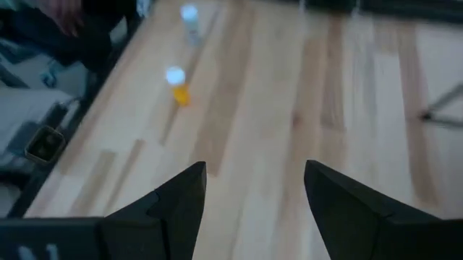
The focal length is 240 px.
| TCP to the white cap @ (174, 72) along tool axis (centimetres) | 24.5 |
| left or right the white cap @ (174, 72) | left |
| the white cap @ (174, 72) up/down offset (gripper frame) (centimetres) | up by 1.7 |
